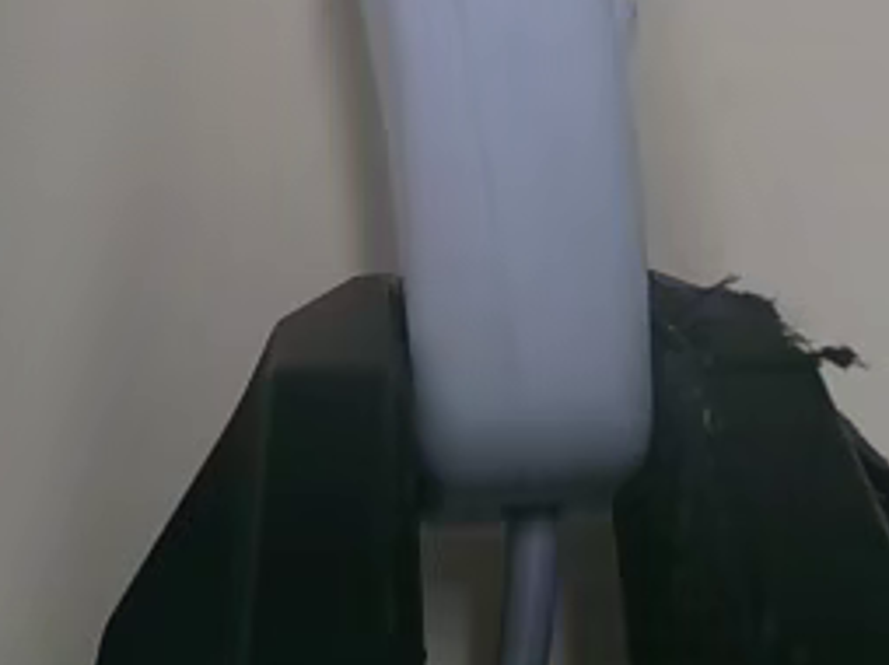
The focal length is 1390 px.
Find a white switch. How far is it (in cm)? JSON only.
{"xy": [484, 169], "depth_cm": 7.7}
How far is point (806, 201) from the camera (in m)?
0.114
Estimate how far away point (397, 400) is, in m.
0.076
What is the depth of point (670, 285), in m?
0.083
